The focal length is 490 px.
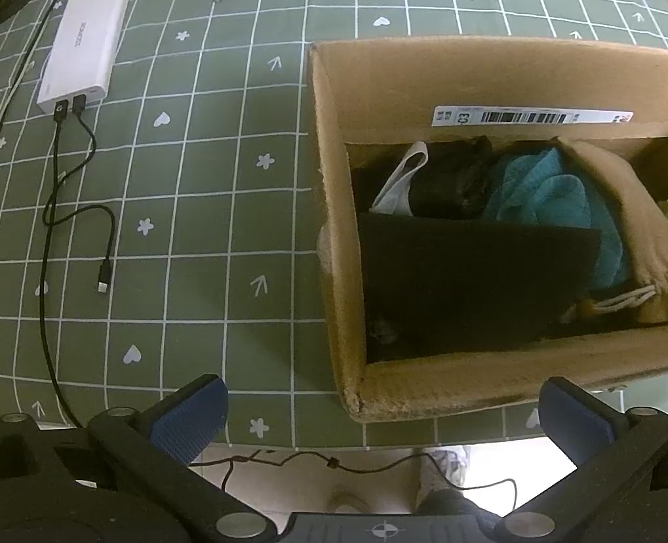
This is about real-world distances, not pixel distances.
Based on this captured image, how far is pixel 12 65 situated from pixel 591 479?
62.1 centimetres

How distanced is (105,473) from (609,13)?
57.3cm

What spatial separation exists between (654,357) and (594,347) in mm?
40

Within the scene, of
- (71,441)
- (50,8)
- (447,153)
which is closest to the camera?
(71,441)

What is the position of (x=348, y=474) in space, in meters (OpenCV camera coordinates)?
(0.024, 0.436, 0.987)

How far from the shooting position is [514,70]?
0.729ft

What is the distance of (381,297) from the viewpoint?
27.0 centimetres

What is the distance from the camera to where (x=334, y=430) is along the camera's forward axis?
1.053ft

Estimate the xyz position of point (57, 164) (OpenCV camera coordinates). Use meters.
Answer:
(-0.254, -0.095, 0.385)

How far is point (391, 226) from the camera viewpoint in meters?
0.268

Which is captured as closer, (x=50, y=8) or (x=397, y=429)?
(x=397, y=429)

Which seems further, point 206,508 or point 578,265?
point 578,265

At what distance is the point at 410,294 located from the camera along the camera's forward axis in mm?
265

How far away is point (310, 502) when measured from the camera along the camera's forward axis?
0.977 metres

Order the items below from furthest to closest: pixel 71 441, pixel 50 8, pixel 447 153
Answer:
1. pixel 50 8
2. pixel 447 153
3. pixel 71 441

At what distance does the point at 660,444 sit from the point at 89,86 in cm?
47.4

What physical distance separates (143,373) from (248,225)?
136 mm

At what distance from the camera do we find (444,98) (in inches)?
9.52

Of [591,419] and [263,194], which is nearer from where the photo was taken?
[591,419]

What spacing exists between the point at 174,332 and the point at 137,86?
0.236m

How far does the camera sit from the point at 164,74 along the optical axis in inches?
16.16

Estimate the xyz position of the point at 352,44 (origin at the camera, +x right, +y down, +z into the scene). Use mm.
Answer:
(7, -103, 205)

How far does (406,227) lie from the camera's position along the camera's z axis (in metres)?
0.265
